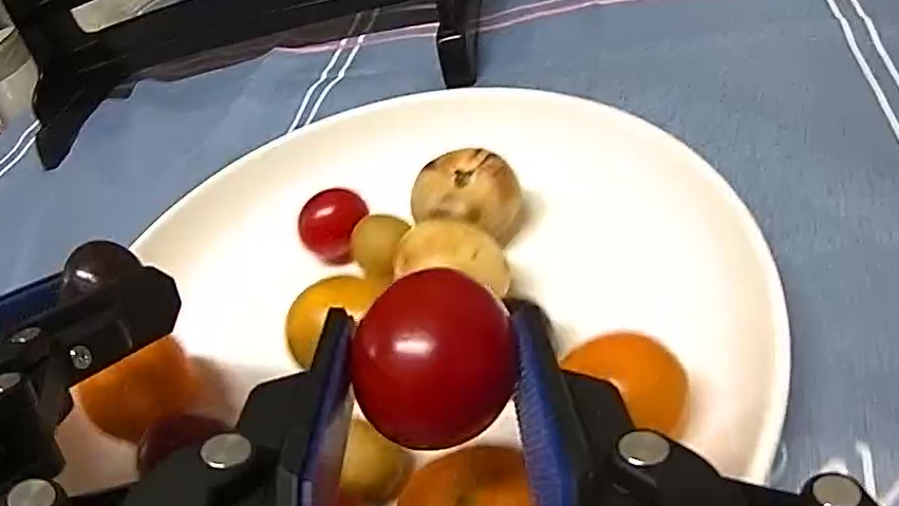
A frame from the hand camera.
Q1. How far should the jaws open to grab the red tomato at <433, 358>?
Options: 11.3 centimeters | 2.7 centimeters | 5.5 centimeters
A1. 2.7 centimeters

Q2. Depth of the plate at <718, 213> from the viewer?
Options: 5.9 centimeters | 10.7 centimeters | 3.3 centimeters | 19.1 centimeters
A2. 19.1 centimeters

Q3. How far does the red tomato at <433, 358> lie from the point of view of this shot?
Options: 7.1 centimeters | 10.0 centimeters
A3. 10.0 centimeters

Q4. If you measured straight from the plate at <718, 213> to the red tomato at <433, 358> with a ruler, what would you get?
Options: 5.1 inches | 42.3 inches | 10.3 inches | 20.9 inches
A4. 5.1 inches

